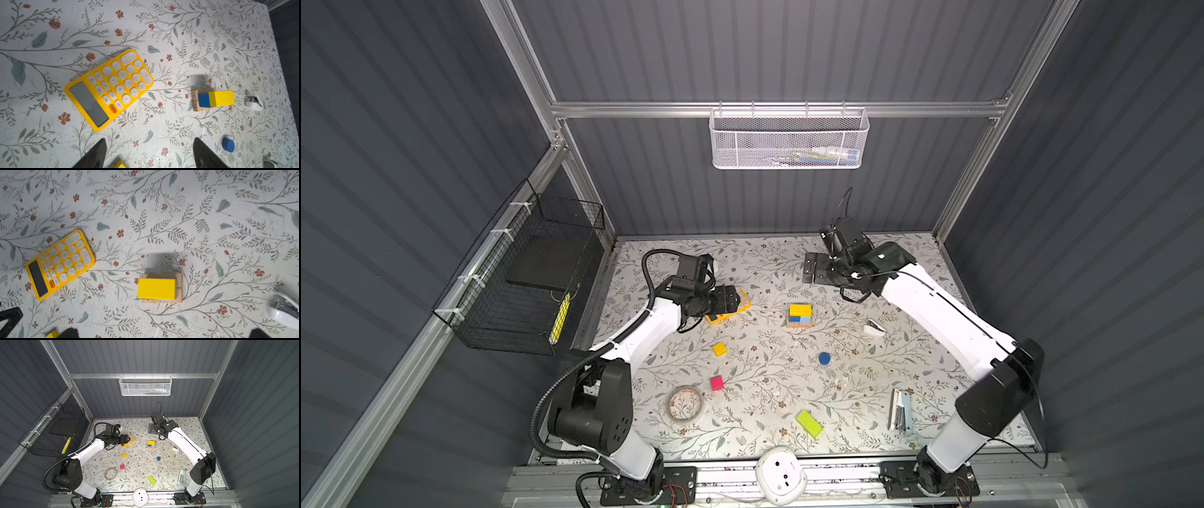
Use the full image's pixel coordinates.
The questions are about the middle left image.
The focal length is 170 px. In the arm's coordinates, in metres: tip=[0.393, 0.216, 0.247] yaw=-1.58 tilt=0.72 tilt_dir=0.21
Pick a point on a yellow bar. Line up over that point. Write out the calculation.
Yellow bar: pixel (156, 288)
Spot straight below the gripper: (186, 299)
Gap right in the picture ≈ -0.044 m
Gap up in the picture ≈ 0.020 m
Picture right, in the arm's axes = (cos(yaw), sin(yaw)) = (cos(-1.58), sin(-1.58)) = (-0.009, -1.000)
Picture up, in the arm's axes = (-sin(yaw), cos(yaw)) = (1.000, -0.009)
Move = gap right × picture right + gap up × picture up = -0.044 × (-0.009, -1.000) + 0.020 × (1.000, -0.009) = (0.020, 0.044) m
New position = tip + move = (0.393, 0.216) + (0.020, 0.044) = (0.413, 0.260) m
Distance to move = √(0.020² + 0.044²) = 0.048 m
Lined up to begin with (within 0.02 m)? 0.048 ≥ 0.02, so no
